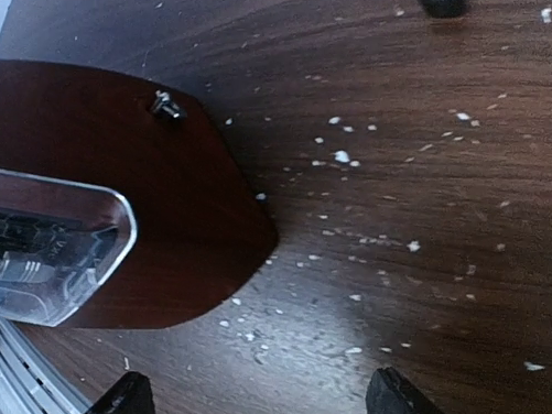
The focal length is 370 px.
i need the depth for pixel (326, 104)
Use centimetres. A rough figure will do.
15 cm
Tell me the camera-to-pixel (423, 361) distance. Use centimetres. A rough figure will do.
12 cm
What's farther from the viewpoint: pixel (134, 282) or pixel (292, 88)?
pixel (292, 88)
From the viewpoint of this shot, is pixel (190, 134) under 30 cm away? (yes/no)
yes
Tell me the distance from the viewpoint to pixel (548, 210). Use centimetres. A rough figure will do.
10 cm
